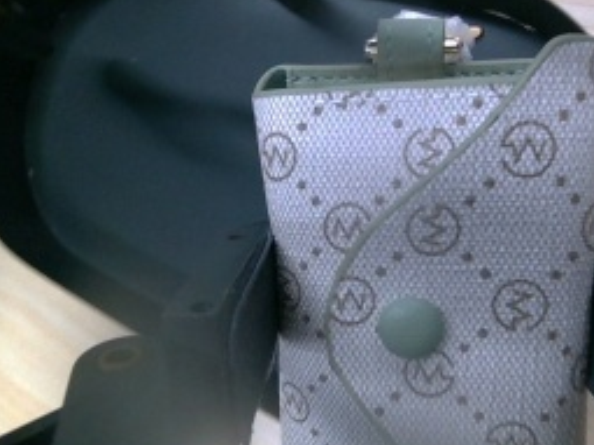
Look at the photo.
Is the surface at (92, 327) less than 40 cm out from the lens? Answer: yes
How far away does the grey patterned key pouch at pixel (432, 287) sit from the point where this was shot? Answer: 7.5 cm
If I'm looking through this camera, how far away is the surface at (338, 17)? Answer: 19.3 cm
From the camera's point of view, which is nearer: the surface at (224, 96) or the surface at (443, 320)? Answer: the surface at (443, 320)
In this picture, how far from the camera is the surface at (476, 266)? Answer: 7.2 cm
Estimate the camera's range to the surface at (555, 392). Answer: 7.3 cm
camera to the surface at (536, 392) distance pls Answer: 7.3 cm
Could you tell me how far apart the surface at (476, 266) and the grey patterned key pouch at pixel (432, 287) really are? Answer: 0.7 cm
